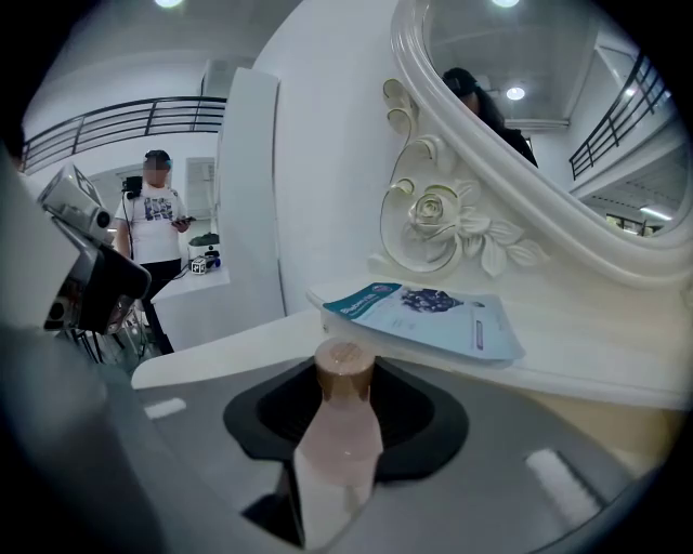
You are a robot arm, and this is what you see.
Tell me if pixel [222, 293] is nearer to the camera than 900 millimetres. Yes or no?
yes
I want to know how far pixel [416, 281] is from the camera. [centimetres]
21.5 centimetres
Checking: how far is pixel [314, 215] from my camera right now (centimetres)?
47.6 centimetres
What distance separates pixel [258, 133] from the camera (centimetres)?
57.8 centimetres
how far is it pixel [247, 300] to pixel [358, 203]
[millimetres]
682 millimetres
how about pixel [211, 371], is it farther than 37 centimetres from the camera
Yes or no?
no
